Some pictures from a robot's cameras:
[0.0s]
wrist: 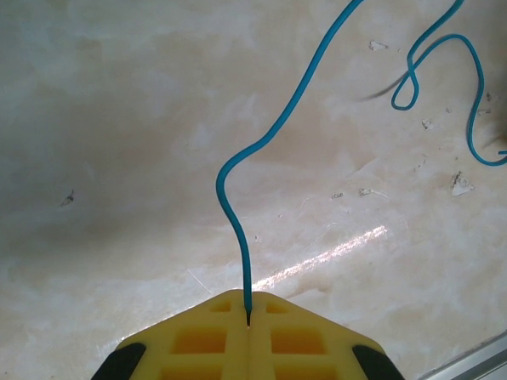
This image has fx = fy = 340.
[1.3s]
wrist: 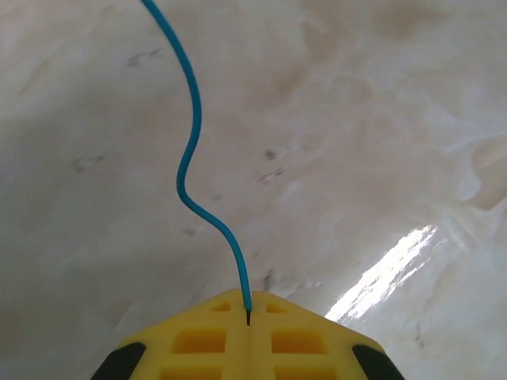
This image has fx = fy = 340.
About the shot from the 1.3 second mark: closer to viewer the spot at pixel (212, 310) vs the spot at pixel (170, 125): The spot at pixel (212, 310)
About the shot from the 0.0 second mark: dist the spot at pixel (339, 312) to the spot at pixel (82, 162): 6.2 inches
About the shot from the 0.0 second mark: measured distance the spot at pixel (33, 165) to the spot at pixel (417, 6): 8.6 inches
